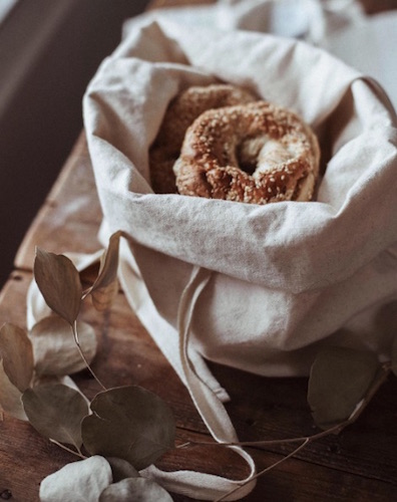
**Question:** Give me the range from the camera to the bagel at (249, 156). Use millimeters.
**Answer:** 793 millimeters

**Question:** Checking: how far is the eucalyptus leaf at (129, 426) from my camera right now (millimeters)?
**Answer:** 696 millimeters

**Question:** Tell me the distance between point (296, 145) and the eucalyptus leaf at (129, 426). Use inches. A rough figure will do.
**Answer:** 9 inches

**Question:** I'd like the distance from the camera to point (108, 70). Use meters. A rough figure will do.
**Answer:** 0.82 meters

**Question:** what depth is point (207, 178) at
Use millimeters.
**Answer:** 745 millimeters

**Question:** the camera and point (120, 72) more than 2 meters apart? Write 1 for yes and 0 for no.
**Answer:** 0

